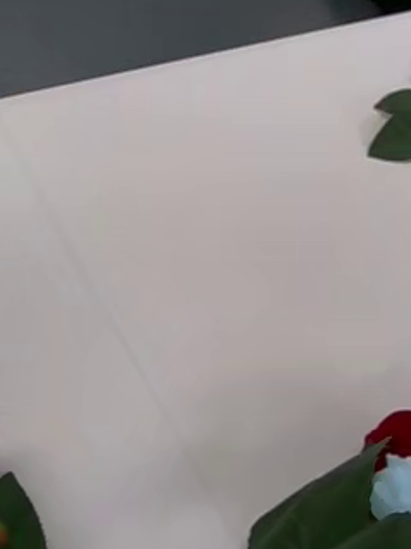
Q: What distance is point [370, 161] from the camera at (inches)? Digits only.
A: 21.3
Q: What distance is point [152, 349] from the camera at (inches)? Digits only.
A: 15.5
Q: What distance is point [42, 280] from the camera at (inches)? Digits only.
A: 15.4
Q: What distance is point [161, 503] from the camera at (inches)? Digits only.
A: 14.0
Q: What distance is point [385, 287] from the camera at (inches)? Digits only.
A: 18.8
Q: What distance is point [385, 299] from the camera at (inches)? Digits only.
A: 18.6
